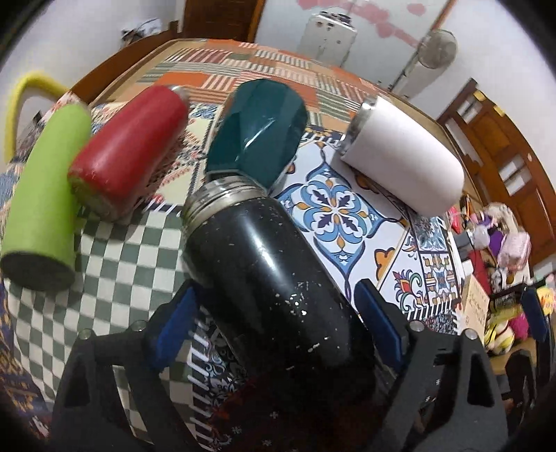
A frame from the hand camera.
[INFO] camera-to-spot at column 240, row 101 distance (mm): 138
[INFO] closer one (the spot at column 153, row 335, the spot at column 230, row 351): spot at column 153, row 335
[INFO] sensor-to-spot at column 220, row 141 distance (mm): 128
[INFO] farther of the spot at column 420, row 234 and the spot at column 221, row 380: spot at column 420, row 234
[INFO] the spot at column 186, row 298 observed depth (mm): 92
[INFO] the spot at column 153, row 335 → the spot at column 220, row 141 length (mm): 116
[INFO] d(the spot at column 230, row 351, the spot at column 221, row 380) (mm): 21
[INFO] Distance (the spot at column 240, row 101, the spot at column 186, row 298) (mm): 136
